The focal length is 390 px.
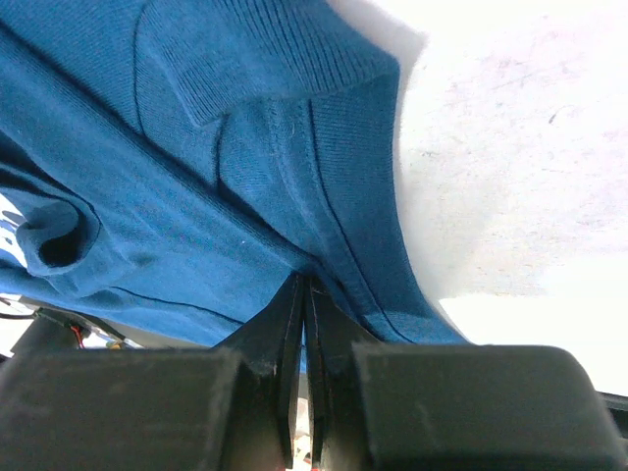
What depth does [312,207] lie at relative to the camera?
0.101 metres

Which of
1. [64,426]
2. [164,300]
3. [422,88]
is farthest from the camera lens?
[164,300]

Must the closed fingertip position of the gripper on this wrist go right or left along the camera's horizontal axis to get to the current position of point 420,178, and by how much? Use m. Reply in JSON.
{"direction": "right", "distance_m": 0.026}

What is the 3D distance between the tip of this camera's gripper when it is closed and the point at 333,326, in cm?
5.8

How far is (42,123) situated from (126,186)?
0.099ft

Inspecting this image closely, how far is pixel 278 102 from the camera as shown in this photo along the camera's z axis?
82mm

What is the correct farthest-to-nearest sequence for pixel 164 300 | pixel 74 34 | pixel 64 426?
pixel 164 300
pixel 74 34
pixel 64 426

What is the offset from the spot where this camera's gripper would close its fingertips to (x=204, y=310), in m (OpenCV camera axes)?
(-0.055, 0.022, 0.058)

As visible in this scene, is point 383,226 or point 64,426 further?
point 383,226

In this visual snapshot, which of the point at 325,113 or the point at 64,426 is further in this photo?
the point at 325,113

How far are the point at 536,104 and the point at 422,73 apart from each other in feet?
0.061

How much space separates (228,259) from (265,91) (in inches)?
3.10

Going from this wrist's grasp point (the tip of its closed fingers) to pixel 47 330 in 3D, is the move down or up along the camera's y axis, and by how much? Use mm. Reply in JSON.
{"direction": "down", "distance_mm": 98}

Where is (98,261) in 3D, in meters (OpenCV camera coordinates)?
(-0.106, 0.014, 0.191)

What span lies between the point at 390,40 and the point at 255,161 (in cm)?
4.8

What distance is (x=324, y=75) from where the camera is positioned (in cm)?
7.0

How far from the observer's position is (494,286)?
106 mm

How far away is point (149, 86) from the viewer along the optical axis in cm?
9.5

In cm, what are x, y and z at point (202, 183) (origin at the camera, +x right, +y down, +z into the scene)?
(-3.2, -1.5, 11.4)

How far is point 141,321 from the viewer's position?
0.269 meters

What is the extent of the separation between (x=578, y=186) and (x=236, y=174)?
3.11 inches

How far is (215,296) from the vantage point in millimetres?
178

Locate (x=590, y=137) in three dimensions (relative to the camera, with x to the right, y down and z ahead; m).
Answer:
(0.046, -0.016, 0.063)

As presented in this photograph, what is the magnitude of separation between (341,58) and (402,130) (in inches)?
0.71

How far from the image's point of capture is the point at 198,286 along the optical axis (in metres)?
0.177

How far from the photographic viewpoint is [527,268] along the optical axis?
95 millimetres

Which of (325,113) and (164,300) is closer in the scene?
(325,113)
